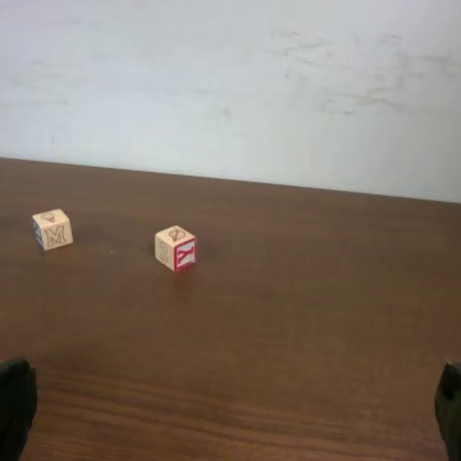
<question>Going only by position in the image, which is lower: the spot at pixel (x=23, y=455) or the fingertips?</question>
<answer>the spot at pixel (x=23, y=455)</answer>
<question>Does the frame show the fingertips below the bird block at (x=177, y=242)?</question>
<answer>yes</answer>
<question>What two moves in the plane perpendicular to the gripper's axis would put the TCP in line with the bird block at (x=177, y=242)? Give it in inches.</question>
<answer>left by 2 in, then down by 4 in</answer>
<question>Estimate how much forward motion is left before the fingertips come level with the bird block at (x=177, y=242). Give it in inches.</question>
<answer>about 12 in</answer>
